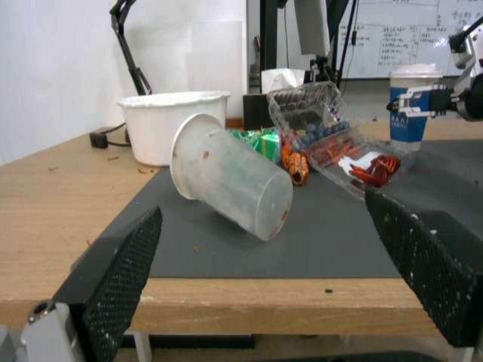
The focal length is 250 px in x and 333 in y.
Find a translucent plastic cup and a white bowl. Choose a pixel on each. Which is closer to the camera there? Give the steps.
Translucent plastic cup: pixel (215, 170), depth: about 26.2 cm
White bowl: pixel (155, 116), depth: about 41.9 cm
Depths: 26.2 < 41.9
Answer: translucent plastic cup
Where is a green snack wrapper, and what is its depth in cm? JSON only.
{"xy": [264, 141], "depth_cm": 40.4}
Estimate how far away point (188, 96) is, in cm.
60.9
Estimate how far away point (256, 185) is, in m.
0.235
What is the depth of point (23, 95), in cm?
81.2
